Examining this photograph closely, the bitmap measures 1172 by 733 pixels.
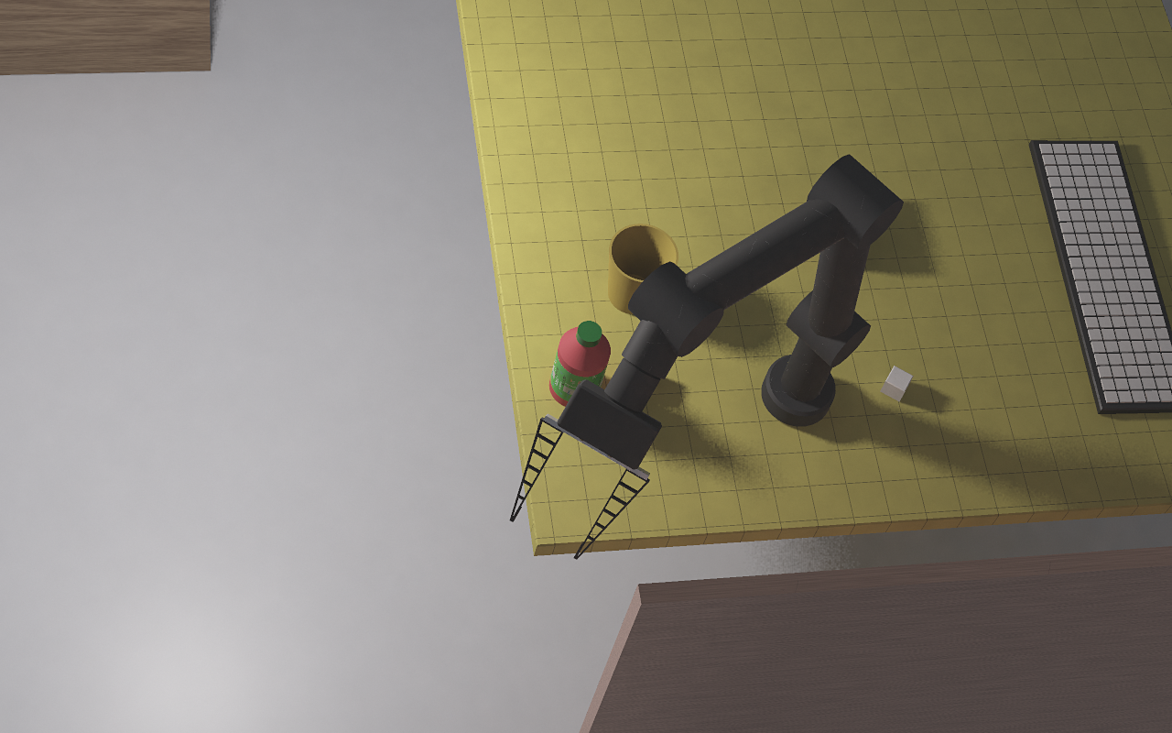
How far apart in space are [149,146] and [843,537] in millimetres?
1338

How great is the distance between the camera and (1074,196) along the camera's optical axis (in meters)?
2.84

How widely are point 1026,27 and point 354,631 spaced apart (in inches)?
52.82

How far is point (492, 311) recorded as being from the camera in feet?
11.25

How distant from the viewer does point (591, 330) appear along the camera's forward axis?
2480 millimetres

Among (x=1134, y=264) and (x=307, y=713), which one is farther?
(x=307, y=713)

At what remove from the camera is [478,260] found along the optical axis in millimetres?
3476

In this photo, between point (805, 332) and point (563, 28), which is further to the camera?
point (563, 28)

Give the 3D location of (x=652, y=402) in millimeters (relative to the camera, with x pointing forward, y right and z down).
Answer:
(2597, 84, 46)

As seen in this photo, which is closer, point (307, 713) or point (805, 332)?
point (805, 332)

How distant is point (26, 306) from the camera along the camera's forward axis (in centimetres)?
330.6

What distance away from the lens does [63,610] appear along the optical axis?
3.06 metres

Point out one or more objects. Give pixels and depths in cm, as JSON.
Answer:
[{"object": "block", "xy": [896, 383], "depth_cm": 263.1}, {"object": "keyboard", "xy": [1107, 274], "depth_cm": 278.3}]

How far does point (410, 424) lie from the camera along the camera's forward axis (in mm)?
3298

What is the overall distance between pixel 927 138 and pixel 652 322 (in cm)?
87.7

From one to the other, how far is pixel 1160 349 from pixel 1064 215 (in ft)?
0.76

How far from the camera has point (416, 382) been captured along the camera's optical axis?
3.34 metres

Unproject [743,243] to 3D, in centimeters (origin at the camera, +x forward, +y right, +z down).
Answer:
(215.6, 16.4, -12.9)
